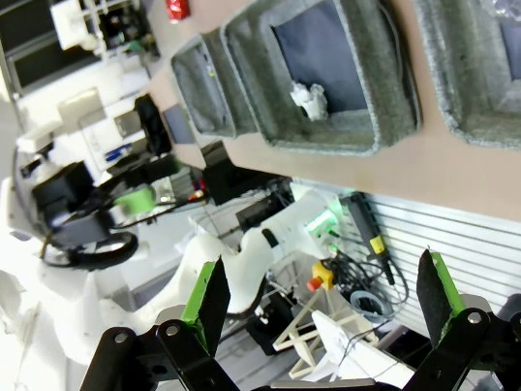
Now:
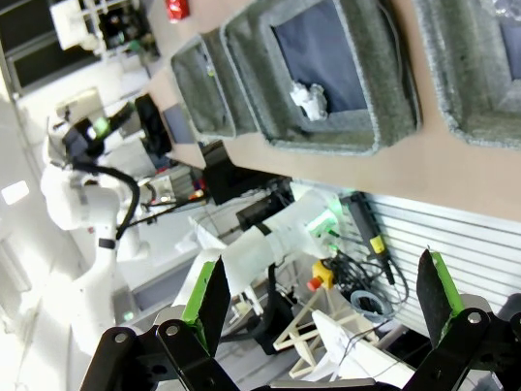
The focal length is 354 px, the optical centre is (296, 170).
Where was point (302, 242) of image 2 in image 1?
[302, 242]
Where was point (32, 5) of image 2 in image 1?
[32, 5]
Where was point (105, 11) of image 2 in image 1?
[105, 11]
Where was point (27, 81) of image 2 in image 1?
[27, 82]
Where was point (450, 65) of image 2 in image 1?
[450, 65]
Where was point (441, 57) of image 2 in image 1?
[441, 57]
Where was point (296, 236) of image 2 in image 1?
[296, 236]
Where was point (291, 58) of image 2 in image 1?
[291, 58]
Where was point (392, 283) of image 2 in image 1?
[392, 284]
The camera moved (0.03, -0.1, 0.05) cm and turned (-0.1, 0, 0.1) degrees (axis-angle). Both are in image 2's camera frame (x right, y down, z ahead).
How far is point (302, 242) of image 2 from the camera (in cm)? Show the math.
Same point in image 1: (302, 242)
Lens distortion: small
With the camera's turn undone = (302, 242) rotated by (0.1, 0, -0.1) degrees = (302, 241)
Shift in y = 241 - 242 = -1 px, too small to triangulate
Estimated depth ~ 92.9 cm
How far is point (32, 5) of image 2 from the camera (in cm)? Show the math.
Same point in image 1: (32, 5)
Lens distortion: too large to triangulate
Estimated depth ~ 368.6 cm
